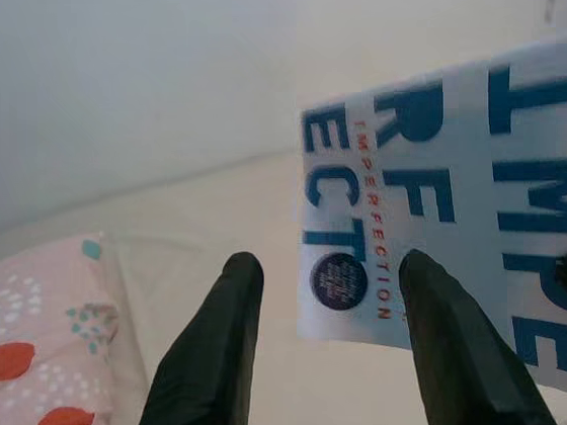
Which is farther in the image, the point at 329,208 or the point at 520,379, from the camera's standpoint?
the point at 329,208

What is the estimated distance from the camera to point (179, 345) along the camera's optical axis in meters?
0.07

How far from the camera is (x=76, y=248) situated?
2.243ft

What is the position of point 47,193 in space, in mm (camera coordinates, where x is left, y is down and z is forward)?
(536, -43, 953)

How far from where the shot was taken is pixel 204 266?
77.2 cm

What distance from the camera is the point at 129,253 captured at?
0.83 m

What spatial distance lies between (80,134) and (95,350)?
1.829 ft

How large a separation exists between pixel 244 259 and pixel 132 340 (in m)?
0.63

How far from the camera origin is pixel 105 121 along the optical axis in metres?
0.93

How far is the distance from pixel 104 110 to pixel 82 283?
0.46 meters

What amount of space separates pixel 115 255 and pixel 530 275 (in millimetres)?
797

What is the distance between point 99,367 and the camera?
0.53 meters

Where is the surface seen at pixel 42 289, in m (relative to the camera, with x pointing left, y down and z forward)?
(0.333, 0.107, 0.582)

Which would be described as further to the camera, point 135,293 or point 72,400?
point 135,293

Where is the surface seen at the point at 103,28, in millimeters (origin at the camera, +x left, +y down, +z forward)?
(374, -383, 863)

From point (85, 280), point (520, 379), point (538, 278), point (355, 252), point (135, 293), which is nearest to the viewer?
point (520, 379)

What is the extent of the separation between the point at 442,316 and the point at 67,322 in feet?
1.87

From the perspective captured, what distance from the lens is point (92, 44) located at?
86.8cm

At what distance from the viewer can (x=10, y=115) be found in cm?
87.4

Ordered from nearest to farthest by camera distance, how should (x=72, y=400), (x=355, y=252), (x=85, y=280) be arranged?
(x=355, y=252)
(x=72, y=400)
(x=85, y=280)

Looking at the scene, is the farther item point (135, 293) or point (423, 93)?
point (135, 293)

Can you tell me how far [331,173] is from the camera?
217 millimetres

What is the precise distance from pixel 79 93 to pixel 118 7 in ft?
0.65
